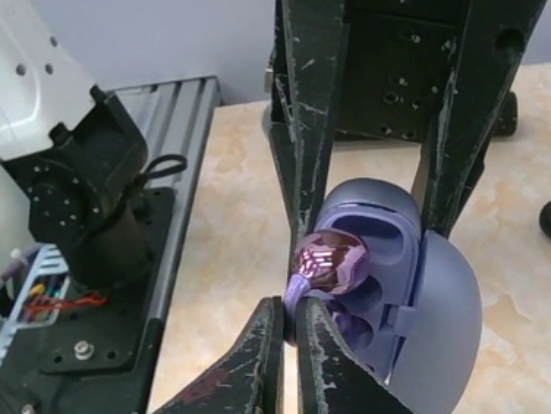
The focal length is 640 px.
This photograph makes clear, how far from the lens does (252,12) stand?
27.69 inches

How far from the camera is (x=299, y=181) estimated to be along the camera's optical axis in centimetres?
17.7

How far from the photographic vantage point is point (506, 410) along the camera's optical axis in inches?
14.54

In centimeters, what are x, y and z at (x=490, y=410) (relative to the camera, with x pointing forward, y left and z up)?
(37.2, -13.0, -12.2)

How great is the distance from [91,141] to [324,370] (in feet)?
1.189

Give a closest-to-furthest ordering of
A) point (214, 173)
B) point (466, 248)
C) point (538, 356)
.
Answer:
point (538, 356) < point (466, 248) < point (214, 173)

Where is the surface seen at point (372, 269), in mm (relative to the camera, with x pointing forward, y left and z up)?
(149, -23, -15)

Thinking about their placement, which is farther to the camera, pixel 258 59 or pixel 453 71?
pixel 258 59

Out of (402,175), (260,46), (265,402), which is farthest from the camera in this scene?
(260,46)

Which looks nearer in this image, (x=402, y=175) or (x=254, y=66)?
(x=402, y=175)

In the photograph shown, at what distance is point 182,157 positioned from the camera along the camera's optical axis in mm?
611

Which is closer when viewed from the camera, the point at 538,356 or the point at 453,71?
the point at 453,71

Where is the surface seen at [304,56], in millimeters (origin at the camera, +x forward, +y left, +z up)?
(172, -8, 40)

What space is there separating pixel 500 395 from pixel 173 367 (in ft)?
0.720

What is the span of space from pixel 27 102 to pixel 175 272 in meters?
0.185

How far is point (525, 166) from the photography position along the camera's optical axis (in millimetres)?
532

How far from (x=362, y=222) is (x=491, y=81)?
5.5cm

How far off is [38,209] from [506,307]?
1.063ft

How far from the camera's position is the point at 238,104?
70.0 cm

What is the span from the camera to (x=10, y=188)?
65.3 centimetres

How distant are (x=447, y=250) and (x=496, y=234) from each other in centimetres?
35.6

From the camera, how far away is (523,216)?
0.489 m

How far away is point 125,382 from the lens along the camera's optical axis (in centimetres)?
44.1
